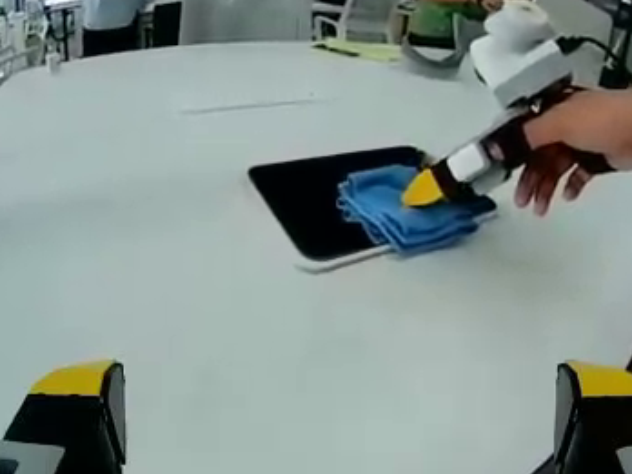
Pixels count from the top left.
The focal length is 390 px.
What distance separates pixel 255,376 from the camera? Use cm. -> 21.8 cm.
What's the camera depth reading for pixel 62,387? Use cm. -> 8.4 cm.
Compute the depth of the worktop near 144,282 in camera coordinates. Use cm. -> 26.6 cm.
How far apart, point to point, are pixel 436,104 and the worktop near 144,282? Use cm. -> 62.5 cm.
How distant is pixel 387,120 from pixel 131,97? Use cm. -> 44.8 cm.
